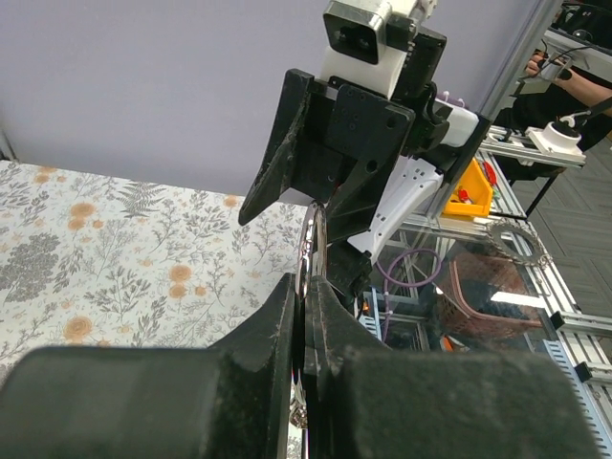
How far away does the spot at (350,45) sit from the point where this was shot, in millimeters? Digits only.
262

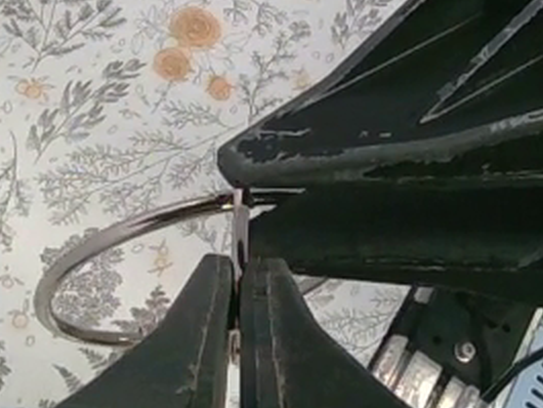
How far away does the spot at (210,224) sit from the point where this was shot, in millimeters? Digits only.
547

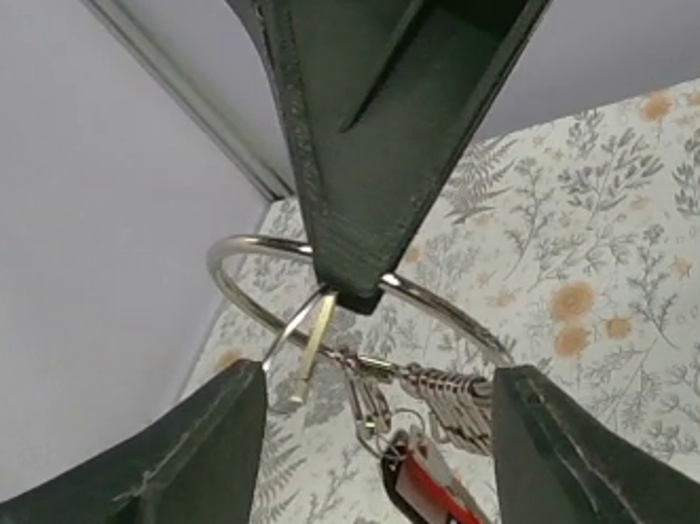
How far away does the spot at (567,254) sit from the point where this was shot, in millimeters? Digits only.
704

